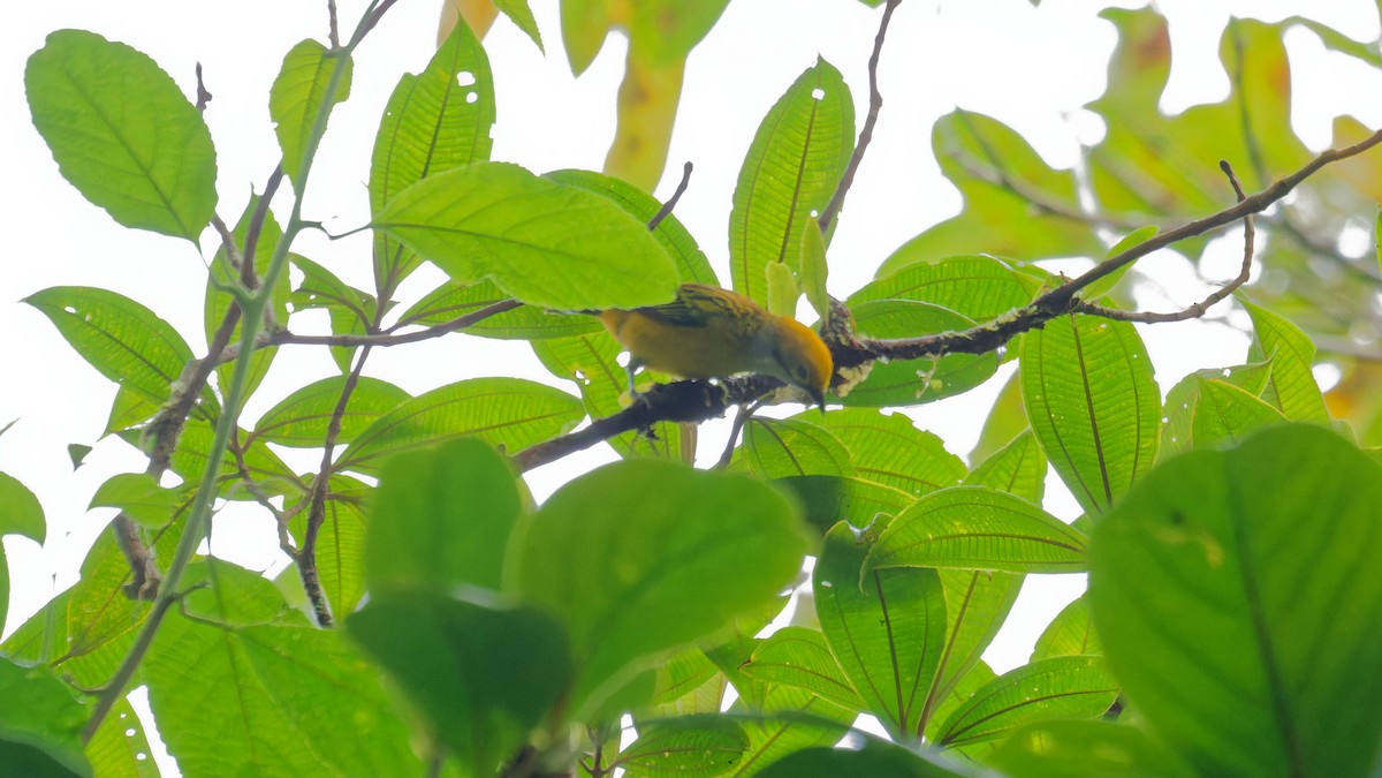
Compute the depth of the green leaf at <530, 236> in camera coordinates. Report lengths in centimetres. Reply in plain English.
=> The green leaf at <530, 236> is at a depth of 55.1 cm.
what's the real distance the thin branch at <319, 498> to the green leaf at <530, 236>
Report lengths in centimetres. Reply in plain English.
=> The 3D distance between the thin branch at <319, 498> and the green leaf at <530, 236> comes to 29.6 cm.
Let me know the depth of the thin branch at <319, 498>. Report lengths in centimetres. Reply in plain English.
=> From the lens, the thin branch at <319, 498> is about 78.0 cm away.
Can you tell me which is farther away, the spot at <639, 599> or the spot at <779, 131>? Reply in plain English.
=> Of the spot at <639, 599> and the spot at <779, 131>, the one sitting further away is the spot at <779, 131>.
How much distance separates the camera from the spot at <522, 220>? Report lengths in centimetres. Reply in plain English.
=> From the look of it, the spot at <522, 220> is 54.5 cm from the camera.
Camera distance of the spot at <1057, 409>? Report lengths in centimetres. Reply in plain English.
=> The z-distance from the camera to the spot at <1057, 409> is 75.6 cm.
